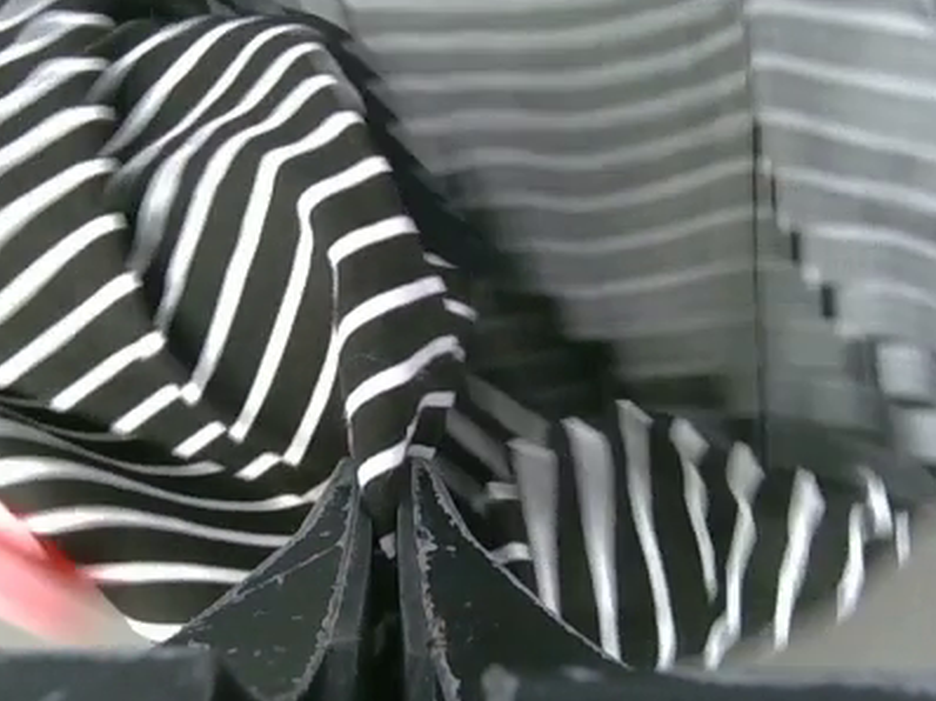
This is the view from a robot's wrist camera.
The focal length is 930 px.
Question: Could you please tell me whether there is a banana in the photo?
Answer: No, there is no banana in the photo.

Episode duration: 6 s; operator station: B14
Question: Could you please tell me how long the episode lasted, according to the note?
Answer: According to the note, the episode lasted 6 s.

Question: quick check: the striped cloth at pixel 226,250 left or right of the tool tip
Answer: left

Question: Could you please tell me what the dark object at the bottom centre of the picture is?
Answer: It is a gripper with two dark, worn-looking fingers.

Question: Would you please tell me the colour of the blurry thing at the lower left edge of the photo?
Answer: It is mostly red, fading to a pinkish tone.

